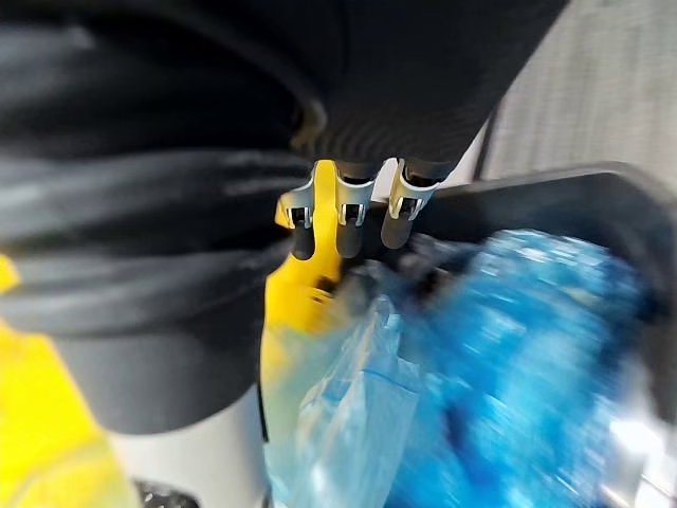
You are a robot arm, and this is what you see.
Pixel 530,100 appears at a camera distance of 698 mm.
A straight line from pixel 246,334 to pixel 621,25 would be 972 mm long.
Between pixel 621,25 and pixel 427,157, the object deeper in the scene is pixel 621,25.
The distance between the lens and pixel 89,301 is 45 mm.
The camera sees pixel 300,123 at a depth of 57 mm.
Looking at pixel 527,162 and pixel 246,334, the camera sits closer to pixel 246,334.
